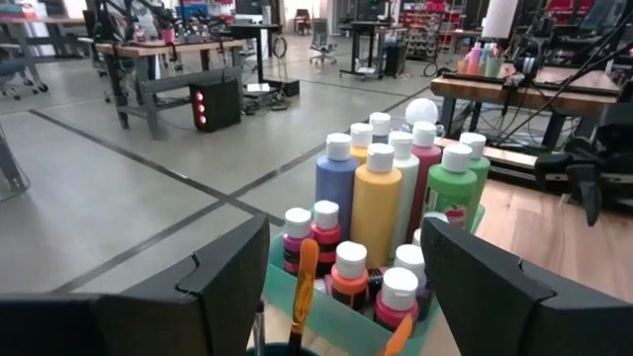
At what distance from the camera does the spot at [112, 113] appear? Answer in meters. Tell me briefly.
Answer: Along the camera's viewing axis, the spot at [112, 113] is 3.985 m out.
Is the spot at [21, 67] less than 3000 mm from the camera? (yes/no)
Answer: no
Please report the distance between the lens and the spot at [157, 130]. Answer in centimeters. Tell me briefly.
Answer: From the viewpoint of this photo, the spot at [157, 130] is 327.2 cm away.
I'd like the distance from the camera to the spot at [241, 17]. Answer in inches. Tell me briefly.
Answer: The range from the camera to the spot at [241, 17] is 155.7 in.
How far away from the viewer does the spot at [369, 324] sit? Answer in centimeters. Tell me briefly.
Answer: From the viewpoint of this photo, the spot at [369, 324] is 26.1 cm away.
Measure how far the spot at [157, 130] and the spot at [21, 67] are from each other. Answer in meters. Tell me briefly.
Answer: The 3D distance between the spot at [157, 130] and the spot at [21, 67] comes to 3.089 m.
